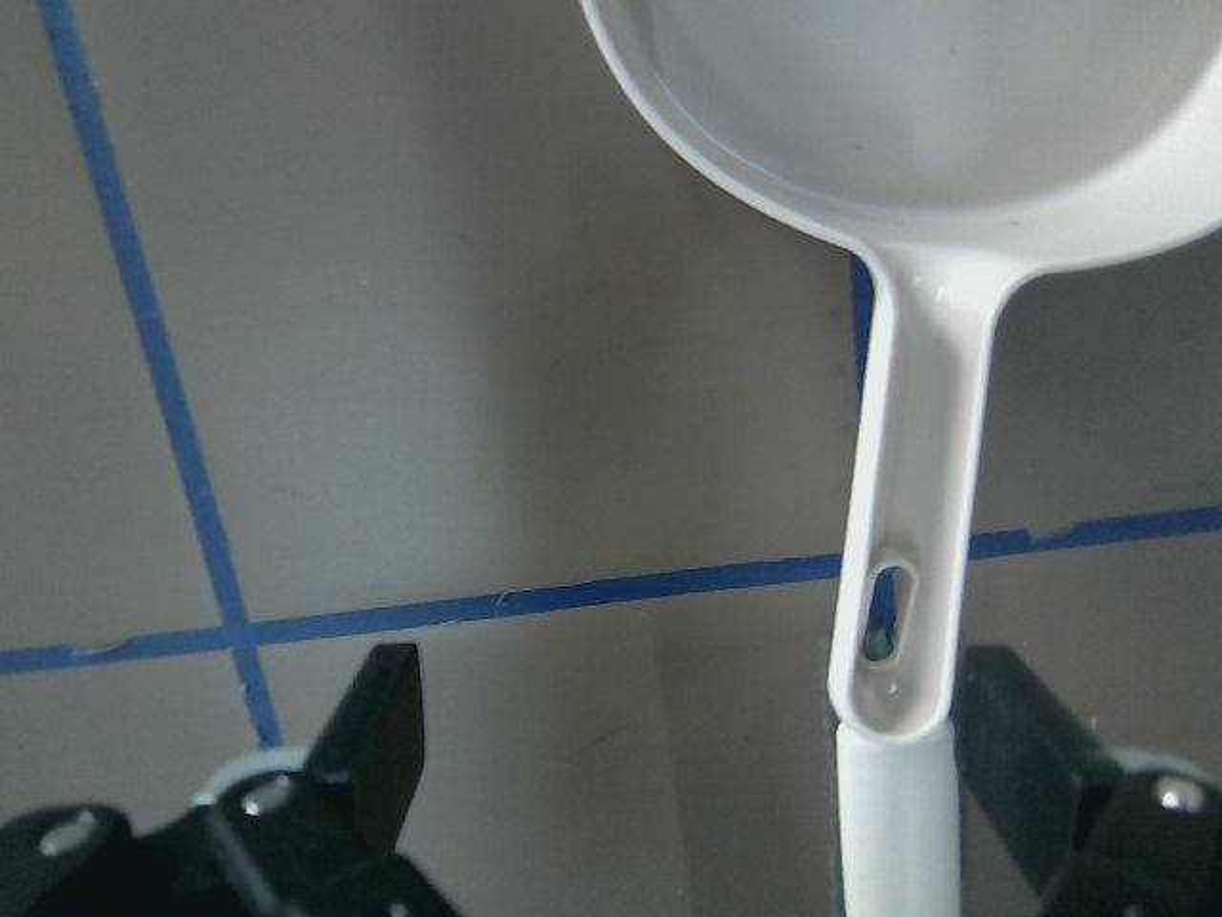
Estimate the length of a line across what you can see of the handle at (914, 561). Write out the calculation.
True size ≈ 13.3 cm
Edge pixels: (895, 740), (948, 255)
Size in the image = sqrt((948 - 895)^2 + (740 - 255)^2) = 488 px
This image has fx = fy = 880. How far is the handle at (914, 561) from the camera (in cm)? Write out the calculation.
Depth = focal length * true size / size in the image = 880 * 13.3 / 488 = 24.0 cm
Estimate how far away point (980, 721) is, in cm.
13.1
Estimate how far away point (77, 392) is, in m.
0.289
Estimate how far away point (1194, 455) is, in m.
0.313
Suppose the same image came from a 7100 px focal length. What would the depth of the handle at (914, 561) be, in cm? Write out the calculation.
Depth = focal length * true size / size in the image = 7100 * 13.3 / 488 = 193.5 cm
